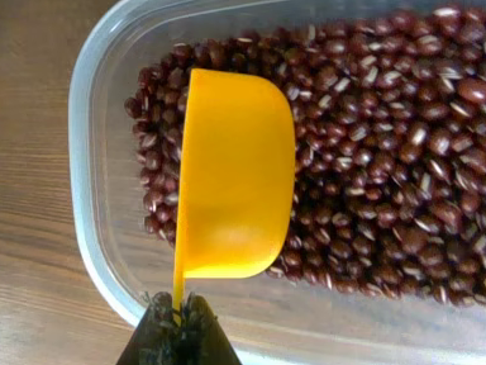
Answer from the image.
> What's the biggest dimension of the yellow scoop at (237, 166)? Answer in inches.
around 2.2 in
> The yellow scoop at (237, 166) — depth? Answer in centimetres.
It's 10.6 cm away.
